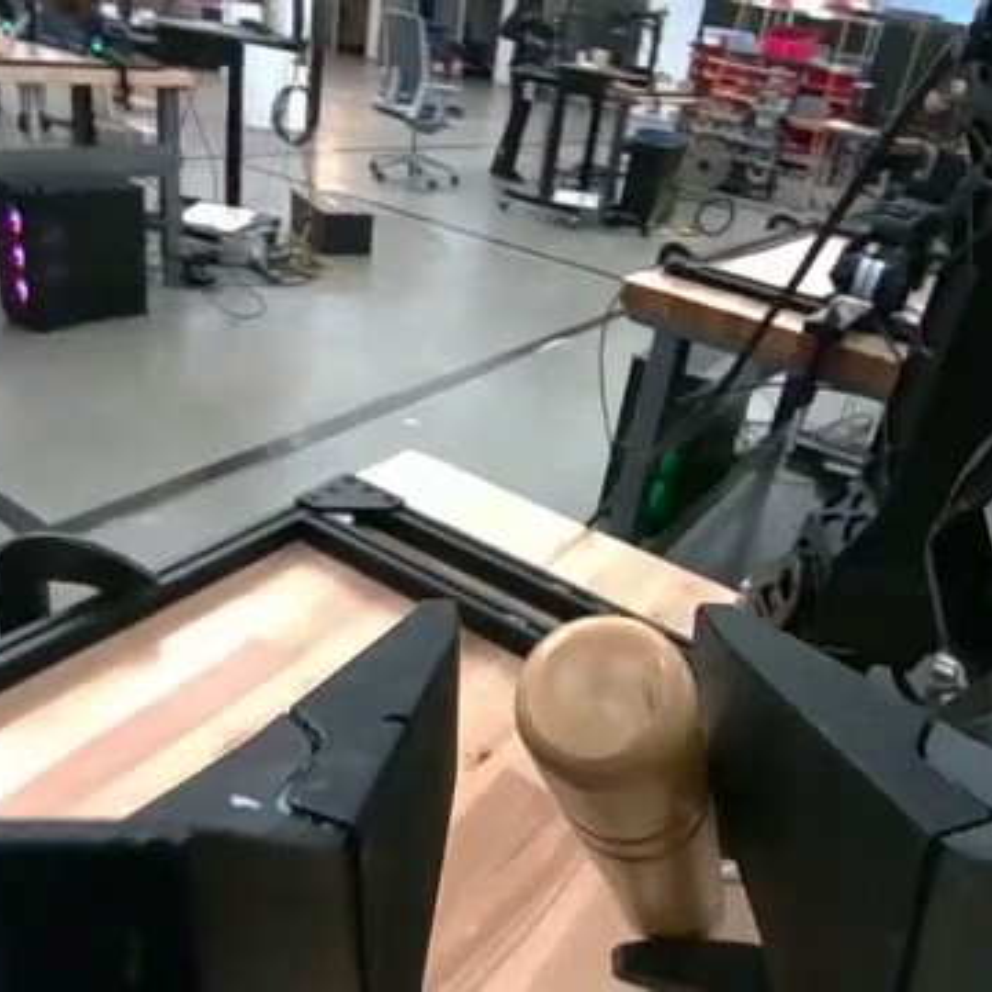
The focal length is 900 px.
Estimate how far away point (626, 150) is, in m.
5.557
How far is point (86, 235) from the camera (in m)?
3.331
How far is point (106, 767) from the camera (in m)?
0.460
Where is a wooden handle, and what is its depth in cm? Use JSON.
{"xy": [607, 684], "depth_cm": 8.4}
